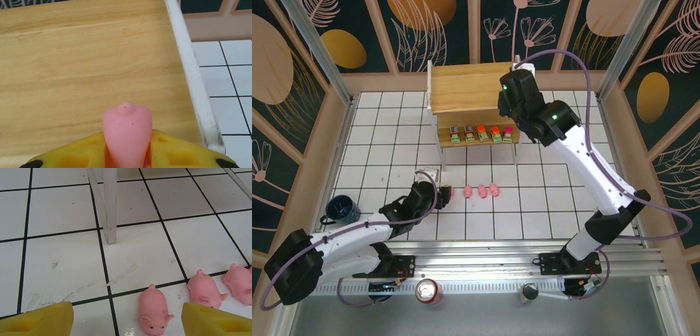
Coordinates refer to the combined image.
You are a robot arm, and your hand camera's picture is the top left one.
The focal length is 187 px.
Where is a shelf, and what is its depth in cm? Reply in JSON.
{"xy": [67, 61], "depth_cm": 18.7}
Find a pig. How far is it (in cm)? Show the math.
Position in the image: (127, 129)
Endpoints: (106, 142), (149, 142)
Size in the image = 149 - 106 = 43 px
True size ≈ 1.8 cm
Depth = focal length × true size / size in the image = 187 × 1.8 / 43 = 7.8 cm
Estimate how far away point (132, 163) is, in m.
0.077
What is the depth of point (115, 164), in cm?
7.9
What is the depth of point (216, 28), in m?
0.571
